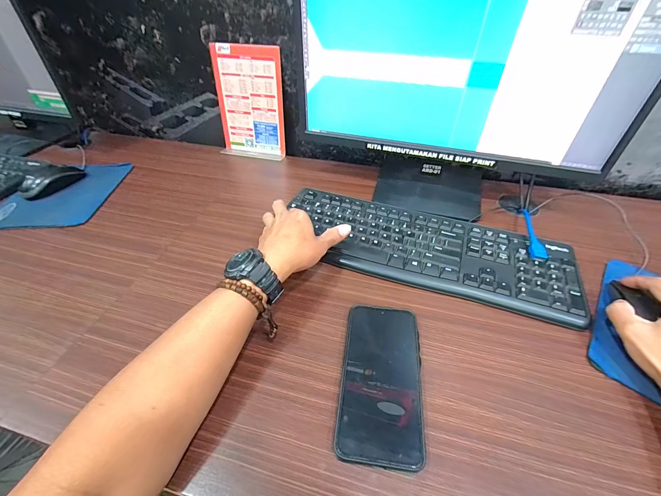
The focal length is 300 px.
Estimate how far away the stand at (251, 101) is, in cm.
64.9
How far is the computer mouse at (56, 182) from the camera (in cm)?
57.2
